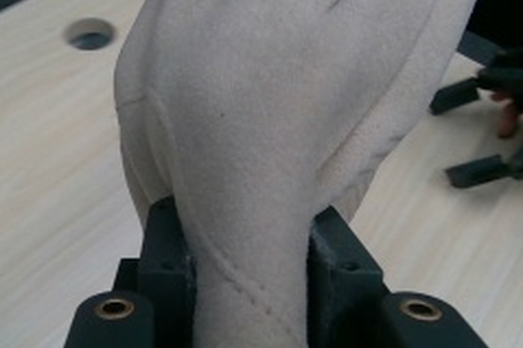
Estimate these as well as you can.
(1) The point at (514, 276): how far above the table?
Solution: Its height is 0.000 meters.
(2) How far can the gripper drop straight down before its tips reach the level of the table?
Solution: The tips are 0.205 meters up.
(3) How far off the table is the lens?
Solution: The camera is at 0.304 meters.
